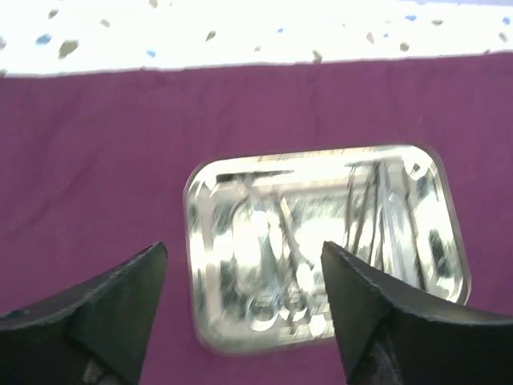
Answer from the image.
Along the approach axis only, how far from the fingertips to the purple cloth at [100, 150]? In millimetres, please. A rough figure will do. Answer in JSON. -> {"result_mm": 140}
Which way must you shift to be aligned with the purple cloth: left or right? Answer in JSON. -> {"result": "left"}
